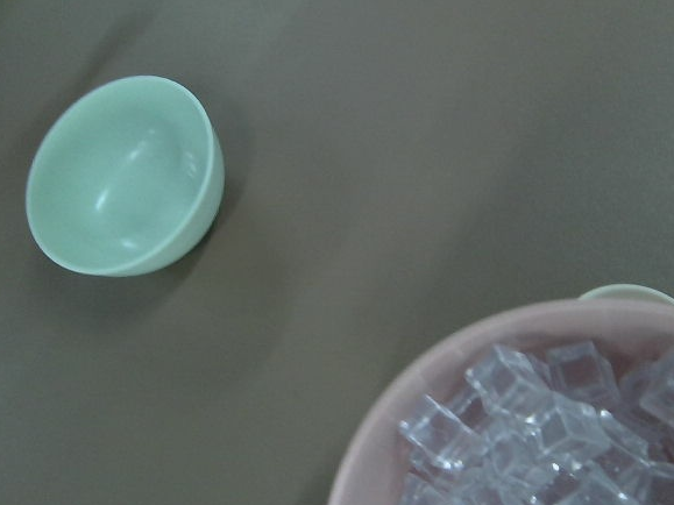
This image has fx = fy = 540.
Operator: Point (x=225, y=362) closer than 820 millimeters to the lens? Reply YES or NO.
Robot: YES.
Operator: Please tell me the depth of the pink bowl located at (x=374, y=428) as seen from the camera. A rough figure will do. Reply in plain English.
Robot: From the viewpoint of this photo, the pink bowl located at (x=374, y=428) is 202 millimeters away.
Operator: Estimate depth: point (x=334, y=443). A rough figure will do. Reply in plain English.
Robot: Point (x=334, y=443) sits 300 millimeters from the camera.
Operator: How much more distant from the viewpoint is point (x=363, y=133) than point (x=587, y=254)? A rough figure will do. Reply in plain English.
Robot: The range offset of point (x=363, y=133) beyond point (x=587, y=254) is 62 millimeters.
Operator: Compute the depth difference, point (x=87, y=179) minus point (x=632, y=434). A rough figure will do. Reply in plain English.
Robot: The camera's distance to point (x=87, y=179) is greater than its distance to point (x=632, y=434) by 168 millimeters.
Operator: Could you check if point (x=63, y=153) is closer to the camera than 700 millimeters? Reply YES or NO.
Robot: YES.
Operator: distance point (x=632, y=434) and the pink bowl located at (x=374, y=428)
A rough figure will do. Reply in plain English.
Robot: Taking depth into account, point (x=632, y=434) and the pink bowl located at (x=374, y=428) are 101 millimeters apart.
